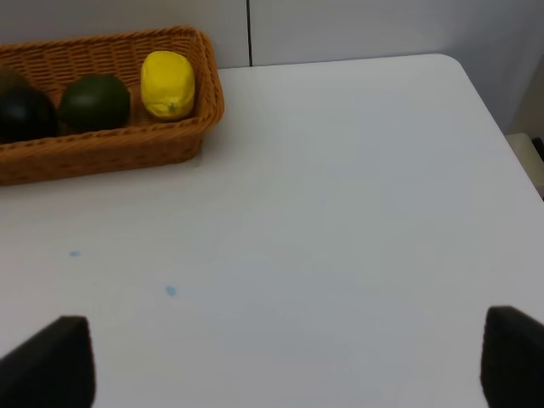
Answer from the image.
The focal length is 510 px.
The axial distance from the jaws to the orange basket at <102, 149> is 0.371 meters.
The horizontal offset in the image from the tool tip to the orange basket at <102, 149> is 0.162 meters left.
